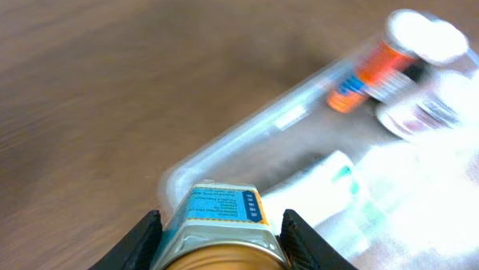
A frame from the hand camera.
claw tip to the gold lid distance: 2.9 centimetres
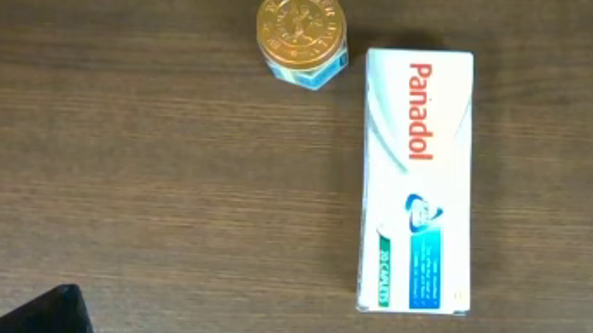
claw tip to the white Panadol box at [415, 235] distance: 16.1 centimetres
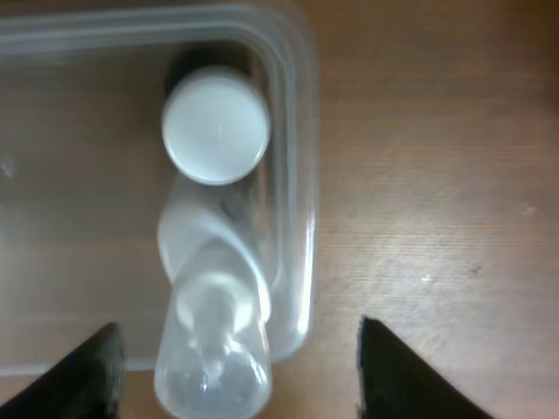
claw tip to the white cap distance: 6.0 centimetres
